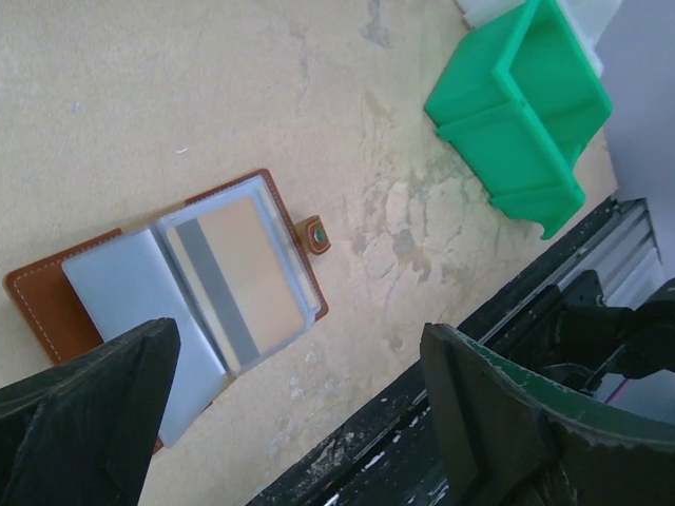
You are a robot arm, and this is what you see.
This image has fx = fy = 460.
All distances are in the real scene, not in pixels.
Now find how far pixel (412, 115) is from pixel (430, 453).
Approximately 27.1 cm.

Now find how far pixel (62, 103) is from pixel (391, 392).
Approximately 28.0 cm.

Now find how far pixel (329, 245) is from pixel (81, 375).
Approximately 20.6 cm.

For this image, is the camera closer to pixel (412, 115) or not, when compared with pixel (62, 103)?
No.

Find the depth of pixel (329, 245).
Approximately 28.9 cm.

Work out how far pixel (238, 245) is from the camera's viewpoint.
Approximately 25.6 cm.

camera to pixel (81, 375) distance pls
Approximately 9.1 cm.

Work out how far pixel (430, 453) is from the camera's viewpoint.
Approximately 35.5 cm.

